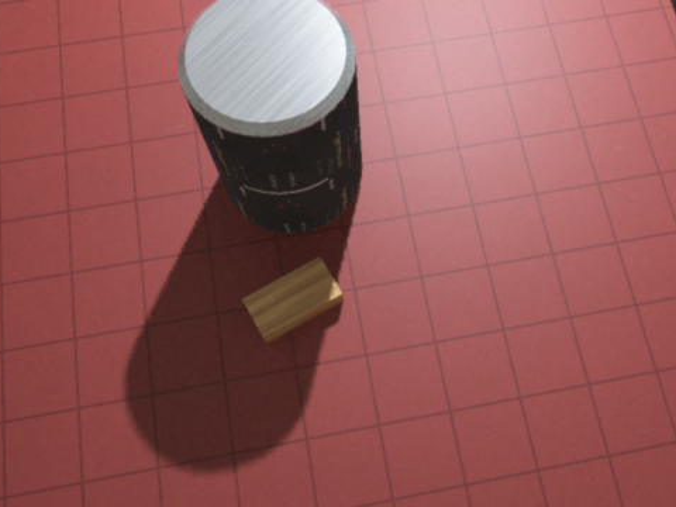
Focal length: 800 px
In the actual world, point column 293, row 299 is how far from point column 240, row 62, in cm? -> 12.2
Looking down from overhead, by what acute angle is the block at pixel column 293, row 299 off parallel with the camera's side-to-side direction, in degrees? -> 30
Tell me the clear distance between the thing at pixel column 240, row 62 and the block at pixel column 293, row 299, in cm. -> 1.8
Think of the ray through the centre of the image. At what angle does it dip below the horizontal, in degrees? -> 69
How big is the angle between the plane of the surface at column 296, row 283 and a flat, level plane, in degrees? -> 0
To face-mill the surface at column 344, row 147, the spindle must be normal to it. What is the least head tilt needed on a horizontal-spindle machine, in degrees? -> 0
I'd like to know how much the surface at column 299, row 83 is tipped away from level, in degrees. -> 0
